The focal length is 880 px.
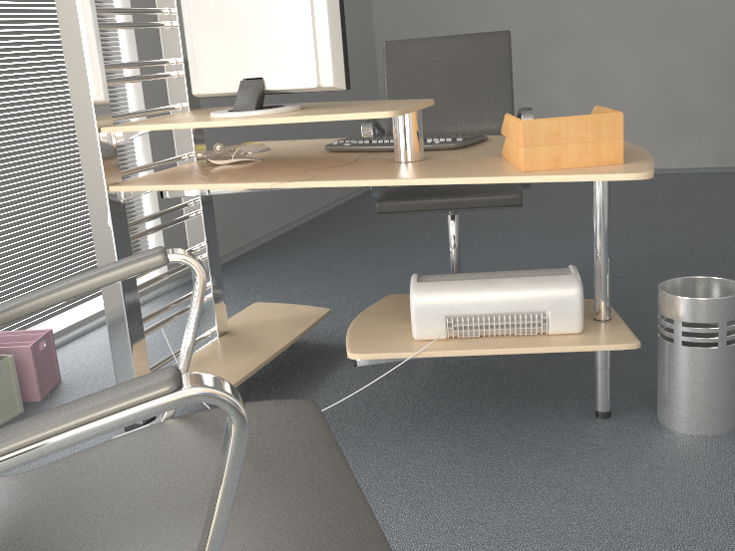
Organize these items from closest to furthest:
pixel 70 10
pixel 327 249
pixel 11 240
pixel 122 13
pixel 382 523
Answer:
pixel 382 523 < pixel 70 10 < pixel 122 13 < pixel 11 240 < pixel 327 249

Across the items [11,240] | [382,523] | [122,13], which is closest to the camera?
[382,523]

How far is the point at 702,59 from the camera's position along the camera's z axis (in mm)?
5971

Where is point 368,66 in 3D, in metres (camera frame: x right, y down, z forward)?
(0.01, -1.56, 6.59)

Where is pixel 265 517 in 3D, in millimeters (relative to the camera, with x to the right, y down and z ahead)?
(-112, 267, 970)

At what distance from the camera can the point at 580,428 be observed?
2386 millimetres

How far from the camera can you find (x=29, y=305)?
1.20 meters

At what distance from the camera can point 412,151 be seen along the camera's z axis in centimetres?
233

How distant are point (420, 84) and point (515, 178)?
4.93 ft

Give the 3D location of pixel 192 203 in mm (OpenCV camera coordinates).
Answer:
(-563, -231, 2833)

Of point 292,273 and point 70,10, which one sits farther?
point 292,273

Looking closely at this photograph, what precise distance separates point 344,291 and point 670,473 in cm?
200

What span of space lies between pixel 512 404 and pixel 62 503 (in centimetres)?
168

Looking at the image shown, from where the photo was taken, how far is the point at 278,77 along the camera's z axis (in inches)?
90.3

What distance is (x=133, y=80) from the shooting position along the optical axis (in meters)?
2.52

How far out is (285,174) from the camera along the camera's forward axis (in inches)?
90.4

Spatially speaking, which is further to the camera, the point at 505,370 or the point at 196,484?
the point at 505,370

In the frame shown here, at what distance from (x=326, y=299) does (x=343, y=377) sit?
0.94 m

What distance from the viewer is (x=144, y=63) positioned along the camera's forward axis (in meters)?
2.57

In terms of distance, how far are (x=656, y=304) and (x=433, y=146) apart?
1337 mm

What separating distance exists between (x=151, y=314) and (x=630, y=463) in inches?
55.6

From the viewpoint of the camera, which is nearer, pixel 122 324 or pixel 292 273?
pixel 122 324

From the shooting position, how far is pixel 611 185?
5.92 metres
